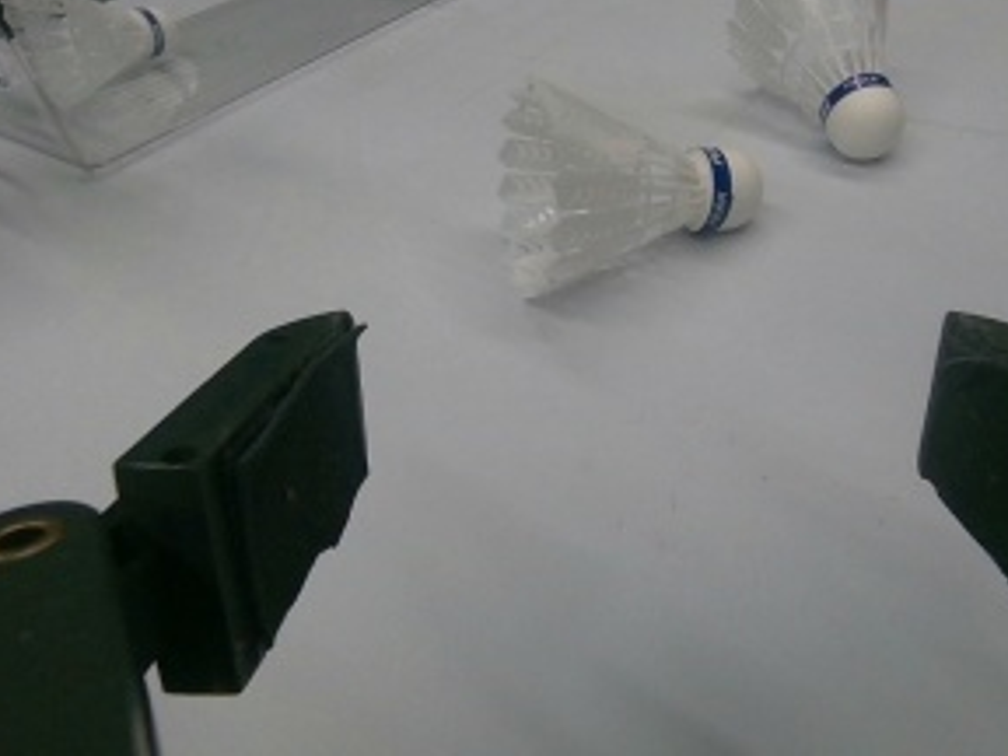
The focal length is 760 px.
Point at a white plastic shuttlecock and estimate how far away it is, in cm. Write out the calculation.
Position in the image: (813, 1)
Endpoints: (741, 59), (884, 42)
Apparent size = √((884 - 741)² + (59 - 42)²) = 144 px
True size ≈ 5.2 cm
Depth = focal length · true size / apparent size = 760 · 5.2 / 144 = 27.4 cm
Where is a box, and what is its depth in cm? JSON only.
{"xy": [92, 29], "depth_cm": 30.6}
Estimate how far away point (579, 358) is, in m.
0.209
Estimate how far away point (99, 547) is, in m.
0.060
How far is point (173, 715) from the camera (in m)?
0.144
